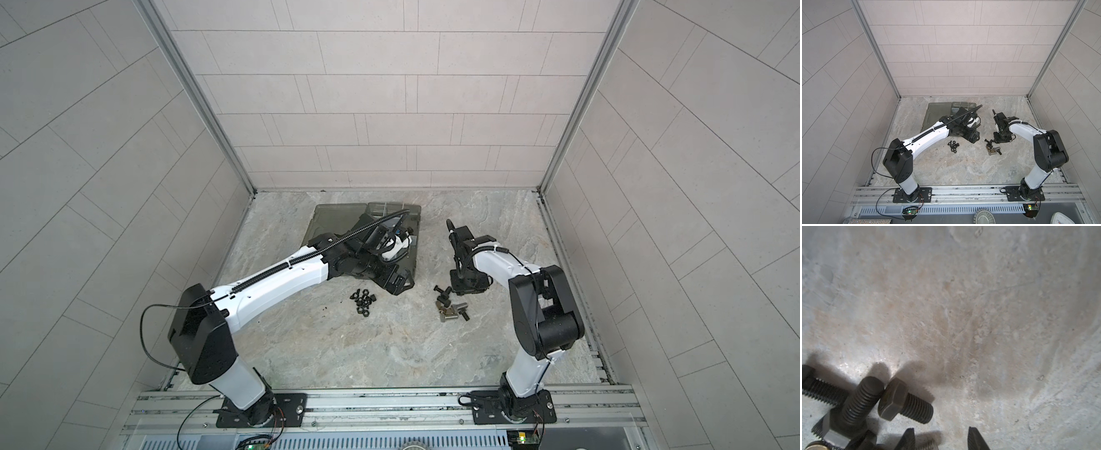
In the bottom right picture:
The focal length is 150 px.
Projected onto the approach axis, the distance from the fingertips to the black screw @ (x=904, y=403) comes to 1 cm.
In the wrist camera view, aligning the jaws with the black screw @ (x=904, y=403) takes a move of 2 cm left and 2 cm up.
